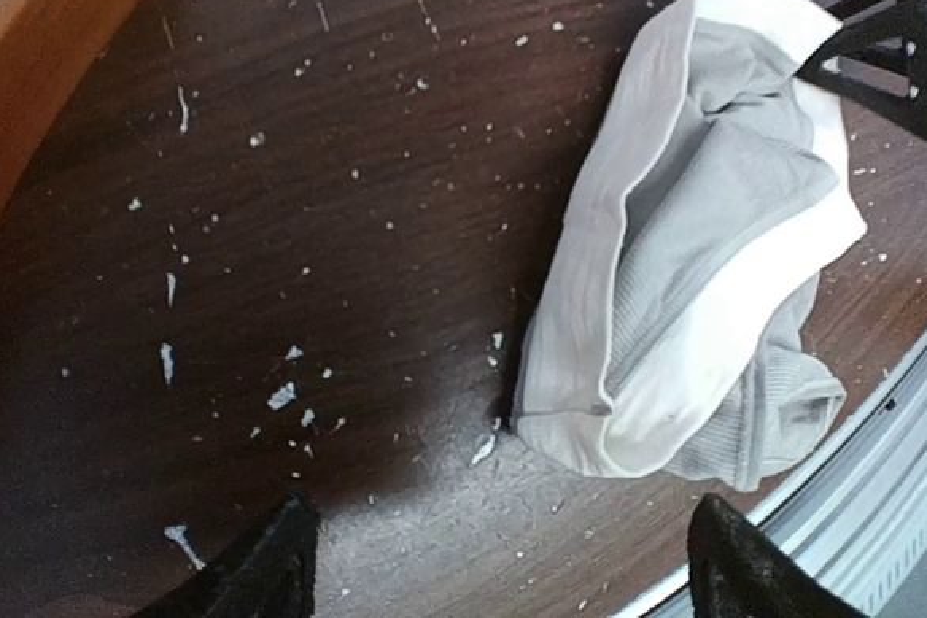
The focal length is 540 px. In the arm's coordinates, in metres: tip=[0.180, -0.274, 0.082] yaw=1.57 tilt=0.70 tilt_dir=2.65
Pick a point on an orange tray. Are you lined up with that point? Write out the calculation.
Orange tray: pixel (77, 23)
Spot straight below the gripper: (419, 452)
Gap right in the image ≈ -0.119 m
Gap up in the image ≈ 0.125 m
Image right, in the arm's axes = (cos(yaw), sin(yaw)) = (cos(1.57), sin(1.57)) = (0.001, 1.000)
Image up, in the arm's axes = (-sin(yaw), cos(yaw)) = (-1.000, 0.001)
Move = gap right * image right + gap up * image up = -0.119 * (0.001, 1.000) + 0.125 * (-1.000, 0.001) = (-0.125, -0.119) m
Goal = tip + move = (0.180, -0.274) + (-0.125, -0.119) = (0.055, -0.393) m
Length of the move = sqrt((-0.125)^2 + (-0.119)^2) = 0.173 m
Lined up (within 0.02 m)? 0.173 >= 0.02, so no
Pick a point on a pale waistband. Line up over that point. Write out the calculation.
Pale waistband: pixel (585, 253)
Spot straight below the gripper: (419, 452)
Gap right in the image ≈ 0.044 m
Gap up in the image ≈ 0.062 m
Image right, in the arm's axes = (cos(yaw), sin(yaw)) = (cos(1.57), sin(1.57)) = (0.001, 1.000)
Image up, in the arm's axes = (-sin(yaw), cos(yaw)) = (-1.000, 0.001)
Move = gap right * image right + gap up * image up = 0.044 * (0.001, 1.000) + 0.062 * (-1.000, 0.001) = (-0.062, 0.044) m
Goal = tip + move = (0.180, -0.274) + (-0.062, 0.044) = (0.118, -0.230) m
Length of the move = sqrt((-0.062)^2 + 0.044^2) = 0.076 m
Lined up before moving (within 0.02 m)? 0.076 >= 0.02, so no
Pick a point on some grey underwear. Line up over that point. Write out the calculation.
Grey underwear: pixel (697, 237)
Spot straight below the gripper: (419, 452)
Gap right in the image ≈ 0.091 m
Gap up in the image ≈ 0.070 m
Image right, in the arm's axes = (cos(yaw), sin(yaw)) = (cos(1.57), sin(1.57)) = (0.001, 1.000)
Image up, in the arm's axes = (-sin(yaw), cos(yaw)) = (-1.000, 0.001)
Move = gap right * image right + gap up * image up = 0.091 * (0.001, 1.000) + 0.070 * (-1.000, 0.001) = (-0.070, 0.091) m
Goal = tip + move = (0.180, -0.274) + (-0.070, 0.091) = (0.110, -0.183) m
Length of the move = sqrt((-0.070)^2 + 0.091^2) = 0.115 m
Lined up before moving (within 0.02 m)? 0.115 >= 0.02, so no
